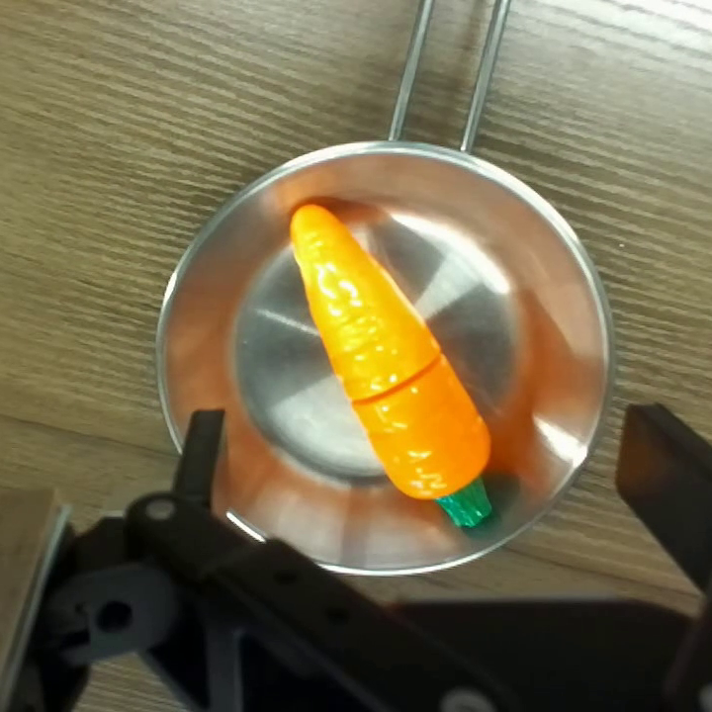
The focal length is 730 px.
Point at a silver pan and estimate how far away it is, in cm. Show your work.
Location: (479, 248)
Opposite edges: (158, 373), (577, 237)
Span in the image = sqrt((577 - 158)^2 + (373 - 237)^2) = 441 px
Physical span ≈ 13.0 cm
Distance = focal length * physical span / span in the image = 730 * 13.0 / 441 = 21.5 cm
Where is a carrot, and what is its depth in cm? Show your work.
Location: (421, 421)
Opposite edges: (345, 390), (434, 338)
Span in the image = sqrt((434 - 345)^2 + (390 - 338)^2) = 103 px
Physical span ≈ 3.1 cm
Distance = focal length * physical span / span in the image = 730 * 3.1 / 103 = 22.0 cm
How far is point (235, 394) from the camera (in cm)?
24.9
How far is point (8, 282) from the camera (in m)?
0.253
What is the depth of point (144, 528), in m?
0.110
